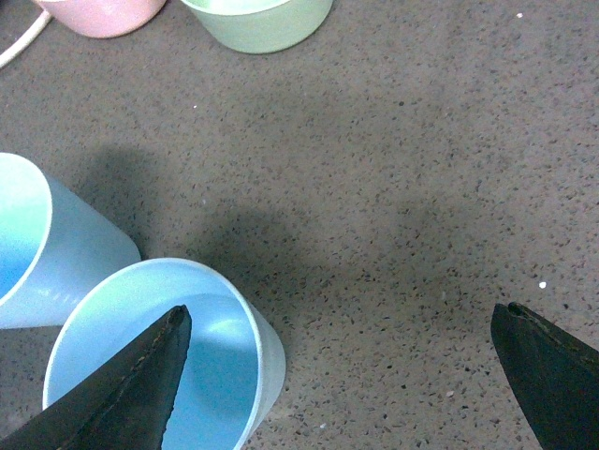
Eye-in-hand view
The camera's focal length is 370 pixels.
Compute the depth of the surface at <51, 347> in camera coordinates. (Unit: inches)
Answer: 8.8
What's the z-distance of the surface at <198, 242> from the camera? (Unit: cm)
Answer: 22.9
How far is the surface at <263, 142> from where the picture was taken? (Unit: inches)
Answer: 9.6
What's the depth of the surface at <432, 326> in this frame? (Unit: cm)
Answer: 19.0
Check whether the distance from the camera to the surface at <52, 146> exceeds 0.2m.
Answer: Yes.
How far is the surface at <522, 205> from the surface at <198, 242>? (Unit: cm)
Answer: 18.7
